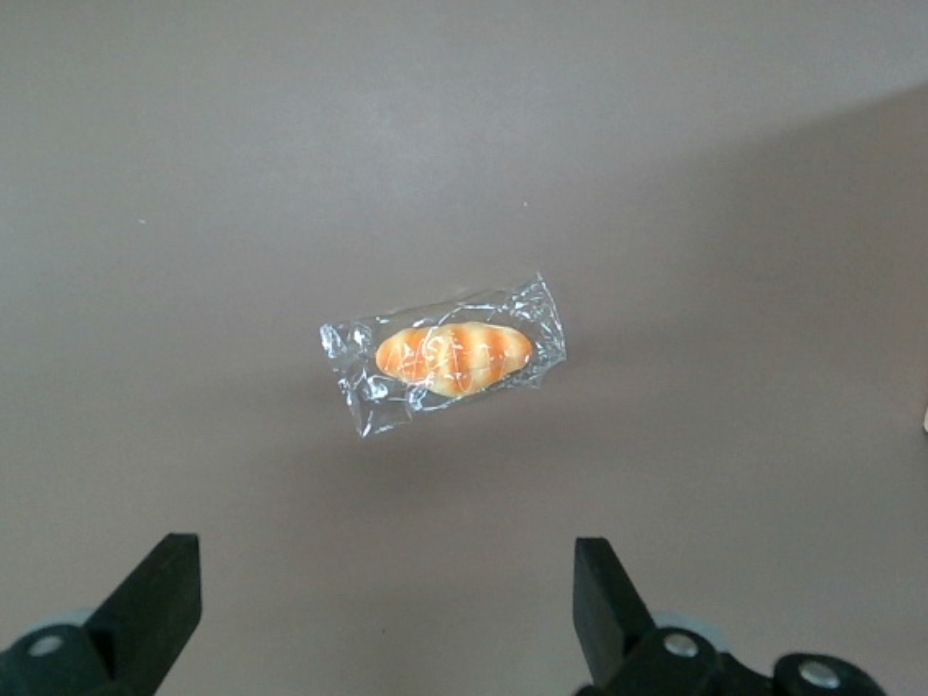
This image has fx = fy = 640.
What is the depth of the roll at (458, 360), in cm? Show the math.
Real span ~ 13.6 cm
Opposite edges: (377, 368), (533, 353)
Span in the image = sqrt((533 - 377)**2 + (368 - 353)**2) = 157 px
Distance from the camera = focal length * real span / span in the image = 640 * 13.6 / 157 = 55.4 cm
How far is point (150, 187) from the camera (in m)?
0.545
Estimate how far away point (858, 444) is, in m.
0.576
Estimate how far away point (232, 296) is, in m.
0.559
